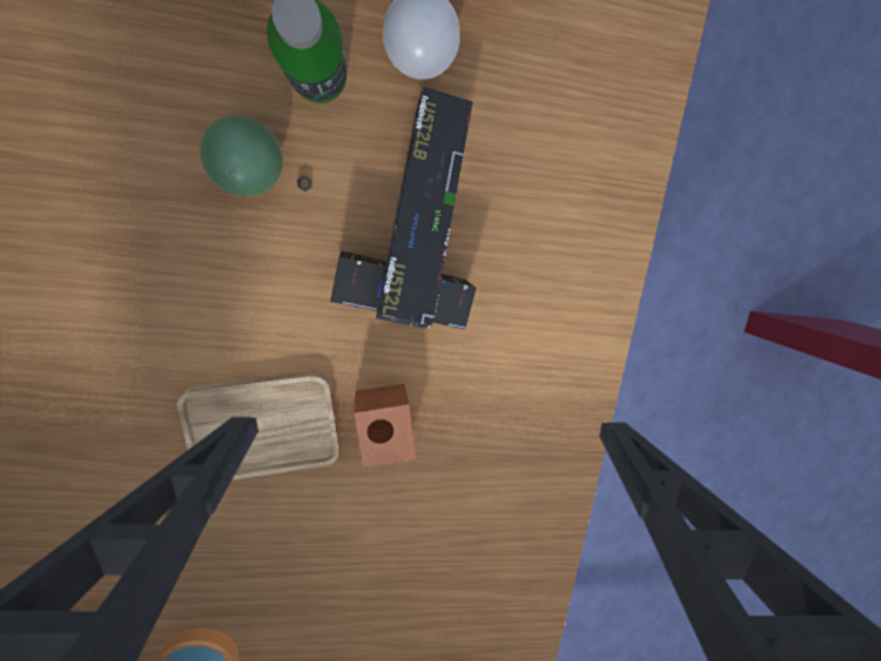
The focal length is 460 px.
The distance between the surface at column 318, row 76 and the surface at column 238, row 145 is 87 mm.
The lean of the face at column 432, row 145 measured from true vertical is 71 deg.
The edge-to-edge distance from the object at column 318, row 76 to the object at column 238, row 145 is 42 mm.
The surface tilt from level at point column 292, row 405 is 0 deg.
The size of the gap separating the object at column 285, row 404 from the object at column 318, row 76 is 265 mm.
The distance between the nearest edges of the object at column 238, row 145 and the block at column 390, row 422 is 220 mm.
